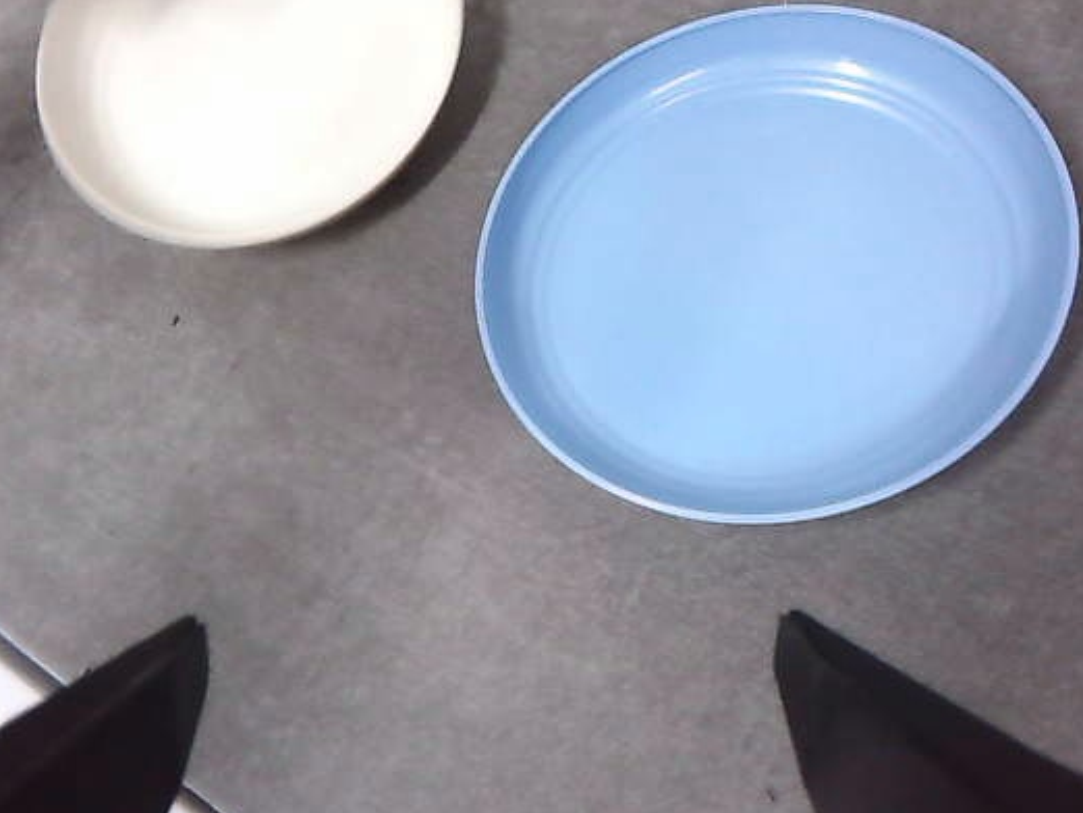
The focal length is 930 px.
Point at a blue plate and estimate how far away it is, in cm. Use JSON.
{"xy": [776, 276], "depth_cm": 33.8}
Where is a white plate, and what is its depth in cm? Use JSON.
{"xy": [237, 90], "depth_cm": 45.0}
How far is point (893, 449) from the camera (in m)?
0.301
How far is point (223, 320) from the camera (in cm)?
41.7
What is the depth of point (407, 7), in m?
0.421
